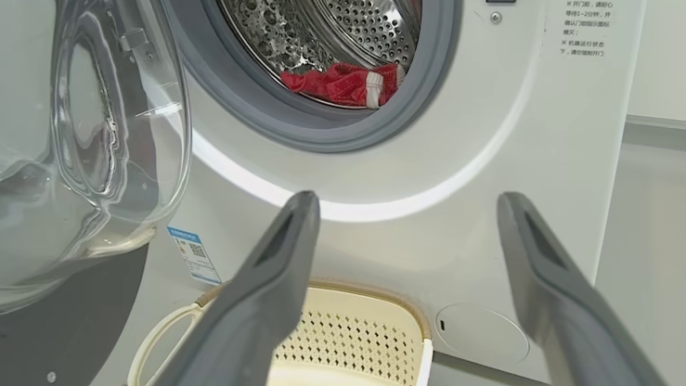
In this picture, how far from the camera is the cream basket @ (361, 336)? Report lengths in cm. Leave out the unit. 56.3
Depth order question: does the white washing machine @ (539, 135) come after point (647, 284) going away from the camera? no
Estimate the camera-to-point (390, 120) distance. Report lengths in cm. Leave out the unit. 42.7
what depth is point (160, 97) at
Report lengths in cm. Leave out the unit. 34.9
